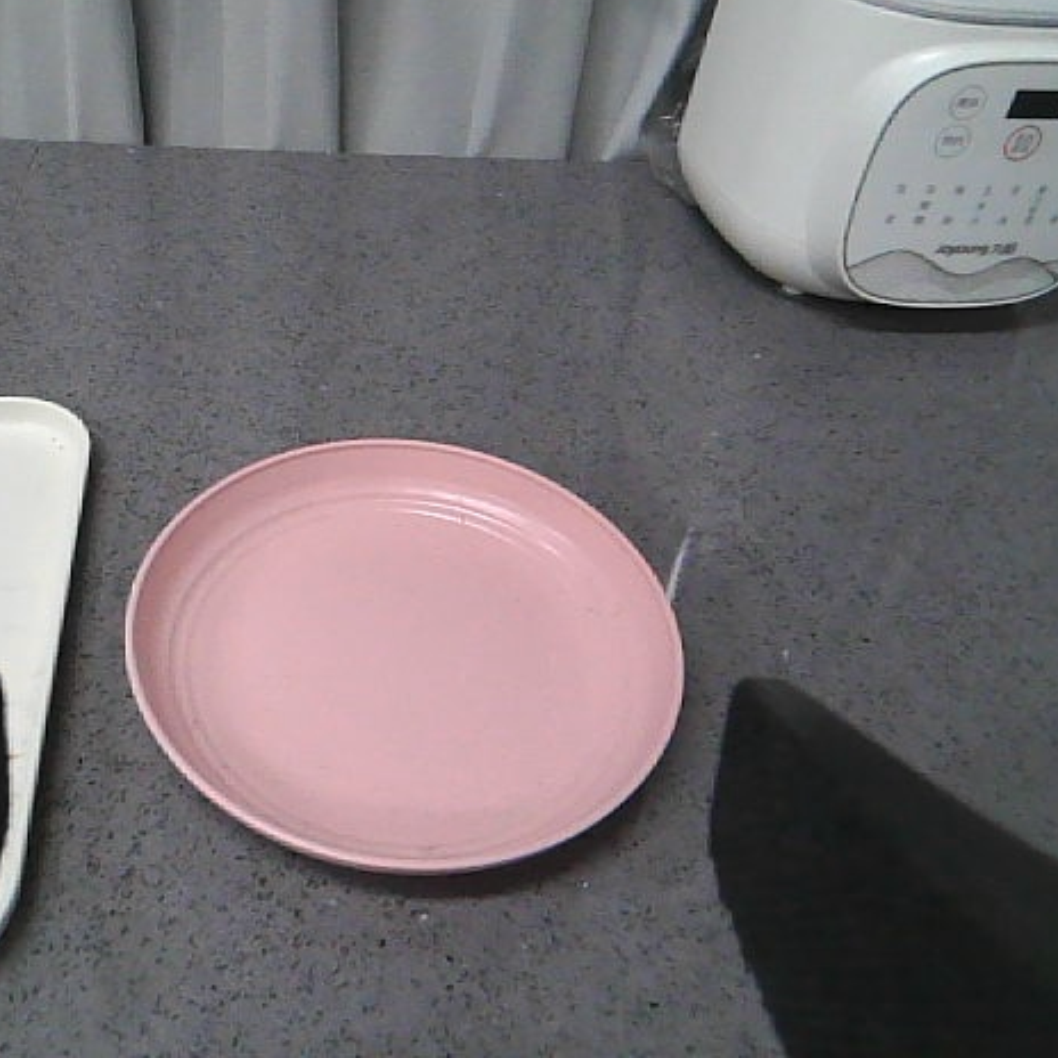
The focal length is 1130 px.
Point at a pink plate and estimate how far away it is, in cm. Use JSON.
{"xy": [402, 653], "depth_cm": 42.3}
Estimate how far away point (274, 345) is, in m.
0.583
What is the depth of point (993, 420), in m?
0.575
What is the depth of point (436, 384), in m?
0.566
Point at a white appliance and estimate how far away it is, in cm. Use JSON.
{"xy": [892, 133], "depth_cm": 54.7}
